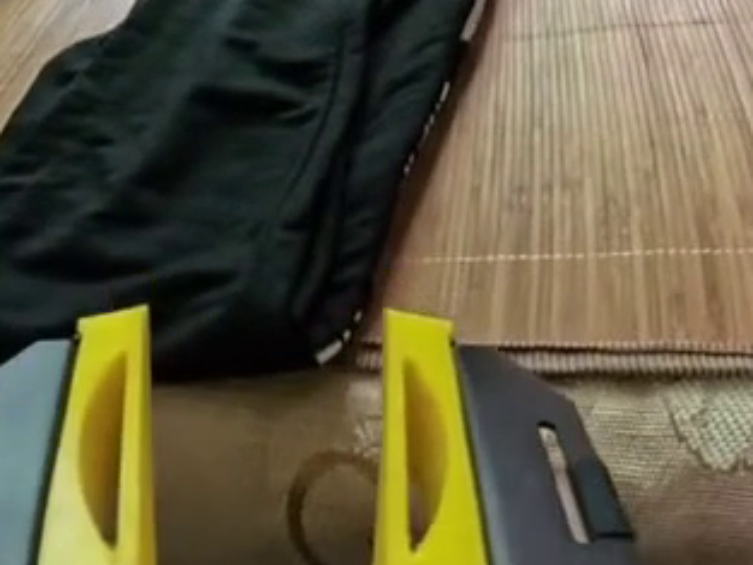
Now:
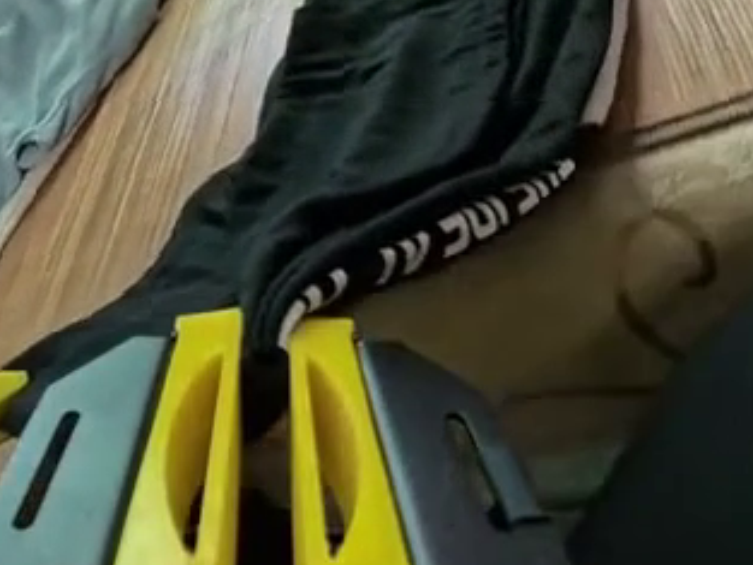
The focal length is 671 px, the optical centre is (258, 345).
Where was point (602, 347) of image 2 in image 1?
[270, 561]
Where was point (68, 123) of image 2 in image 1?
out of view
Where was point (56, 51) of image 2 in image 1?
out of view
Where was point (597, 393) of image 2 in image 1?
out of view
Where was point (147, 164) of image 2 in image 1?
out of view
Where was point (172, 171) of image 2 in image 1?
out of view
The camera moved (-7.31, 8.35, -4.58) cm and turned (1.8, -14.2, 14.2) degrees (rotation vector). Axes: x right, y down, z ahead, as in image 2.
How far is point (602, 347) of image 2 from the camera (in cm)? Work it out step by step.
In image 1: (270, 561)
Lens distortion: too large to triangulate
Depth by eye: about 29.5 cm
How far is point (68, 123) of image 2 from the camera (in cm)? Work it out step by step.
In image 1: out of view, so can't triangulate
Depth by eye: about 85.3 cm
